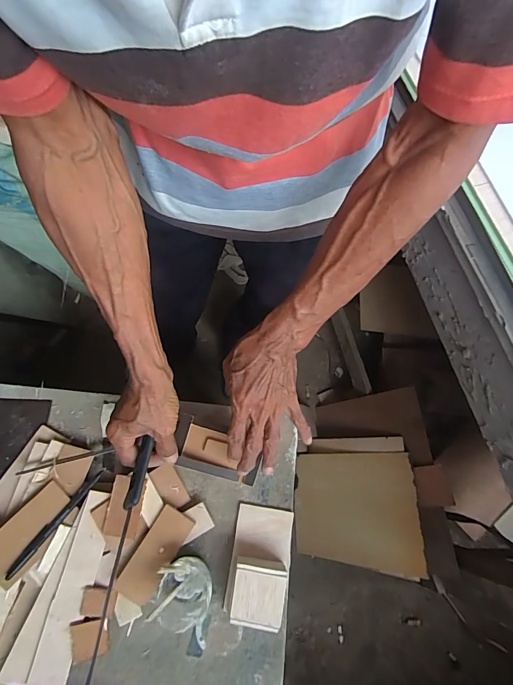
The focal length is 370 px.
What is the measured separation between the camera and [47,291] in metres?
1.08

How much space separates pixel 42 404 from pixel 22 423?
0.112ft

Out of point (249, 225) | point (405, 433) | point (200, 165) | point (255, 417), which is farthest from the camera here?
point (405, 433)

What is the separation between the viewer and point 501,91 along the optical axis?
0.689 ft

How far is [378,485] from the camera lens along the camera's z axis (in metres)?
0.88

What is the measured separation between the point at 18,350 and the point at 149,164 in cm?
92.5

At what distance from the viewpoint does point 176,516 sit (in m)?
0.47

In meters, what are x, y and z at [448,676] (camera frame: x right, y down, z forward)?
(0.487, 0.845, 0.930)

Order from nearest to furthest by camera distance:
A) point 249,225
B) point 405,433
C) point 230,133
point 230,133, point 249,225, point 405,433

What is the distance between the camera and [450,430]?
113.0 cm

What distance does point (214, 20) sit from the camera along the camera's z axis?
0.18 meters

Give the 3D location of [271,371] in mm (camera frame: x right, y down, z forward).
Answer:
(17, 32, 397)

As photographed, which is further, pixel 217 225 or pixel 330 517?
pixel 330 517

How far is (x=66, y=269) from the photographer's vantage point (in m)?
1.00

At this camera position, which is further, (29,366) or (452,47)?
(29,366)

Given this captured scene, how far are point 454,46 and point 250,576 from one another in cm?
50.9

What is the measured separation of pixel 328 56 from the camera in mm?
200

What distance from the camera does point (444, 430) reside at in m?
1.14

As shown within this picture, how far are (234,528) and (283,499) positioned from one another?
75 mm

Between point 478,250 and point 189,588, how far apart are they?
56.2 centimetres

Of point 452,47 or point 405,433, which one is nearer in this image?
point 452,47

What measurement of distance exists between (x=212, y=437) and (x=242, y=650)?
0.26 metres

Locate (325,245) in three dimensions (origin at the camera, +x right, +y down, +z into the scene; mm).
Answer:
(64, -90, 341)
